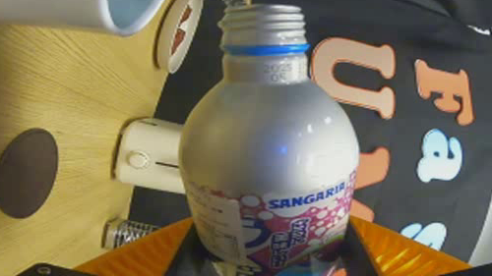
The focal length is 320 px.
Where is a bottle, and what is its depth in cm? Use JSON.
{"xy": [271, 152], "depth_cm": 9.2}
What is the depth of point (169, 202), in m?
0.773
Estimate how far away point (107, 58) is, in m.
0.338
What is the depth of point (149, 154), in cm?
50.6
